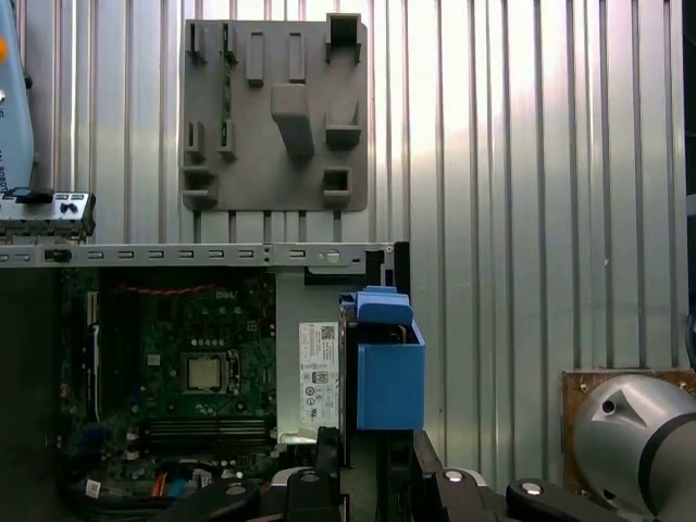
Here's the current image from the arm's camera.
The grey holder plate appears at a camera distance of 48.2 centimeters.
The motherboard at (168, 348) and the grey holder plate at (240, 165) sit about 21.6 centimeters from each other.
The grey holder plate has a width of 20.7 centimeters.
